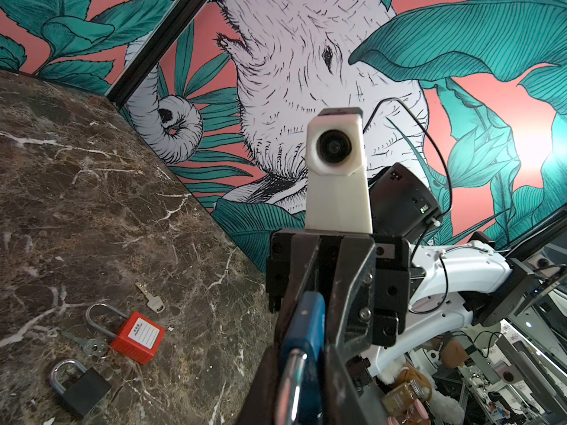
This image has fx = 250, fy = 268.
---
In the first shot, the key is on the left.
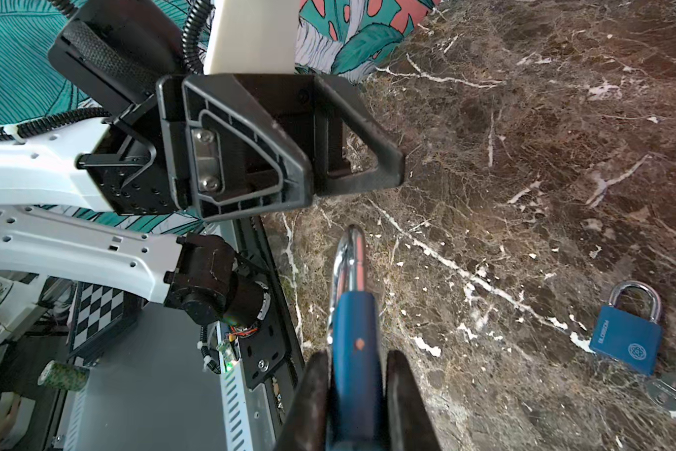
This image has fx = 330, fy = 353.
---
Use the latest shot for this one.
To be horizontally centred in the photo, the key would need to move left.
